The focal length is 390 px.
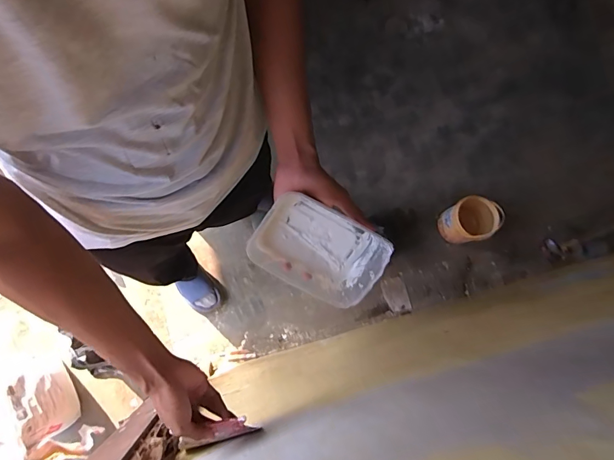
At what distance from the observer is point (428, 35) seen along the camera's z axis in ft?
5.361

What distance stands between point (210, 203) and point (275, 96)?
0.536 ft

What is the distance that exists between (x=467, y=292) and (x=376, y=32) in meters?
1.072

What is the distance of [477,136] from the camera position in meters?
1.661

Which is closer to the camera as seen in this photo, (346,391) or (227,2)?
(227,2)

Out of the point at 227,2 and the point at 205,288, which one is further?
the point at 205,288

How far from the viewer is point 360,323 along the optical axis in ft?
4.633

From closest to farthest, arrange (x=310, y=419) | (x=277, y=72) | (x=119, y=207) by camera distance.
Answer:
(x=119, y=207)
(x=277, y=72)
(x=310, y=419)

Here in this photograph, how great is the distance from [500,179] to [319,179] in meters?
1.386

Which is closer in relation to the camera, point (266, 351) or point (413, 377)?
point (413, 377)

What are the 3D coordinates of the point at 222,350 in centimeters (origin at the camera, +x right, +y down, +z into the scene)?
(-29.8, 41.7, 134.3)

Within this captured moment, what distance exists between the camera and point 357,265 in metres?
0.562

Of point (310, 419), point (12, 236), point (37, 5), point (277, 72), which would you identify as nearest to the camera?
point (37, 5)

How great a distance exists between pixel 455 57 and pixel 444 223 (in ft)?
2.371

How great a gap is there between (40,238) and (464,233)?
132.8 cm

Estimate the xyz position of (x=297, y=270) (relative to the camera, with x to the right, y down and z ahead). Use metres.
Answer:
(-0.015, 0.056, 0.543)

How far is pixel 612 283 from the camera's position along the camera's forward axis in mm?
1078

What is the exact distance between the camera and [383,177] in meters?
1.534

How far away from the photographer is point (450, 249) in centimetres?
152.6

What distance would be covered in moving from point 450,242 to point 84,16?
4.864ft

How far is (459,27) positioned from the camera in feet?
5.483

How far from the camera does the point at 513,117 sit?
5.541 feet

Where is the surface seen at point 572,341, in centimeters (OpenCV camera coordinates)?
(41.4, 17.5, 66.5)
